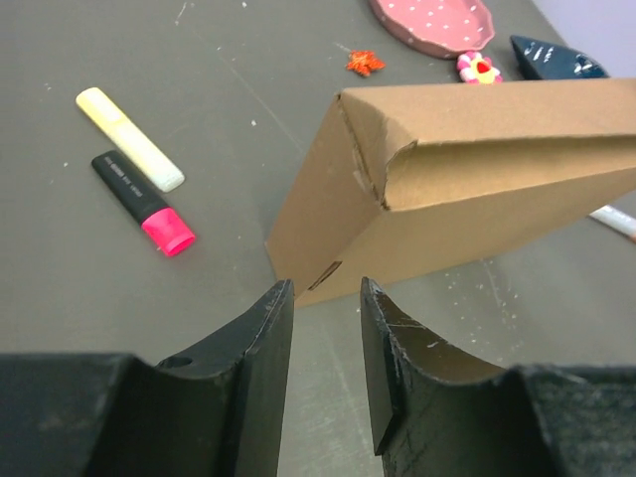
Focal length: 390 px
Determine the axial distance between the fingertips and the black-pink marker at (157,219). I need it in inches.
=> 4.8 inches
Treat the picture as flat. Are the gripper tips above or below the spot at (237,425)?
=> above
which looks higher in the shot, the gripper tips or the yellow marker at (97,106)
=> the yellow marker at (97,106)
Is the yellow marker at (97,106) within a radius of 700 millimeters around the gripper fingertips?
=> yes
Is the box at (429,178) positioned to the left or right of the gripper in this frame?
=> right
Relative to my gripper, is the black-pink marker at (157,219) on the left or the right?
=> left
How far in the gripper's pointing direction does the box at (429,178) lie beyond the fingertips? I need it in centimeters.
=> 6.5 centimeters
